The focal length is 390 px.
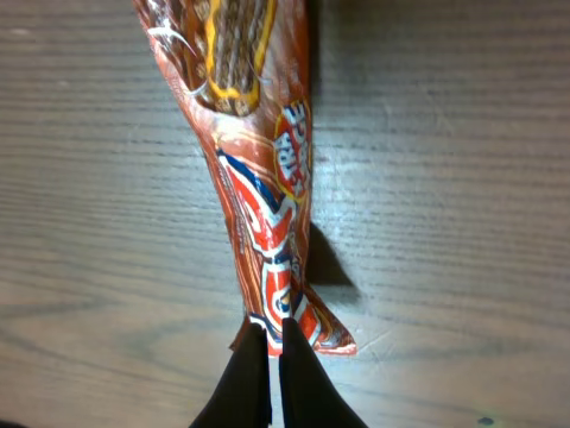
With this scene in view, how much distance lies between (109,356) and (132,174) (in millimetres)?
140

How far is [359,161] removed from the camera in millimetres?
124

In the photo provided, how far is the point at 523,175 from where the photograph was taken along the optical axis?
0.122 metres

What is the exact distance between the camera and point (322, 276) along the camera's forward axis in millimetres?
160

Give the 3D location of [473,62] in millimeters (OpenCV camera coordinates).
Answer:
(49, -40, 103)

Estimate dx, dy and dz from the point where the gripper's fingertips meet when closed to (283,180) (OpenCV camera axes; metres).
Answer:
(0.006, -0.043, 0.001)

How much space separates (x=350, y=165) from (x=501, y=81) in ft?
0.152

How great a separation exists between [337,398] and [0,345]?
0.266 metres

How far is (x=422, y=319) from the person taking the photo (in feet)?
0.552

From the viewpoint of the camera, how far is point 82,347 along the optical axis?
222 mm

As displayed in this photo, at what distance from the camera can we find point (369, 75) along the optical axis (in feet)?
0.353

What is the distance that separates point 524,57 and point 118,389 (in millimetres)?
277

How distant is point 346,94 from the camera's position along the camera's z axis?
4.39 inches

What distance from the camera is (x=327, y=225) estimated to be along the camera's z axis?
0.143 m

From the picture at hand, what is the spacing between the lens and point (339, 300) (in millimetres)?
167

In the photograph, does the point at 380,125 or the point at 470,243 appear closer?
the point at 380,125

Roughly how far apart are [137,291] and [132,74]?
10.6 centimetres

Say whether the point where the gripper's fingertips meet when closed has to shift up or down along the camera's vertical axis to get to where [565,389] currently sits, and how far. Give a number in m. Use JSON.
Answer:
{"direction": "down", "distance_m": 0.047}

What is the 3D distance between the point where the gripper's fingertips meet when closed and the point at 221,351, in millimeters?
119

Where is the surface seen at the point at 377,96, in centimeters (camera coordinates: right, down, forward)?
(2.6, -3.3, 11.1)

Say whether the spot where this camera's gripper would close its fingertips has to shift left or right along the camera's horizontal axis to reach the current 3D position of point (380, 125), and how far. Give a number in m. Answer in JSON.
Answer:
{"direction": "right", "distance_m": 0.035}

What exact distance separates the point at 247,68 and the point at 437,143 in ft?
0.208

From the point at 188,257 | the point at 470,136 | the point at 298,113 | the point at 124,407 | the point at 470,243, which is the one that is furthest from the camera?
the point at 124,407

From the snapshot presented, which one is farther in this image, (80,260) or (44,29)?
(80,260)

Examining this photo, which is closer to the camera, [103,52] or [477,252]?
[103,52]

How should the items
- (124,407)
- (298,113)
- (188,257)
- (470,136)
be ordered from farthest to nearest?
1. (124,407)
2. (188,257)
3. (470,136)
4. (298,113)

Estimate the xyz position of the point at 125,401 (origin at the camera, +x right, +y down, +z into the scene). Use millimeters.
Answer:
(-110, 129, 259)
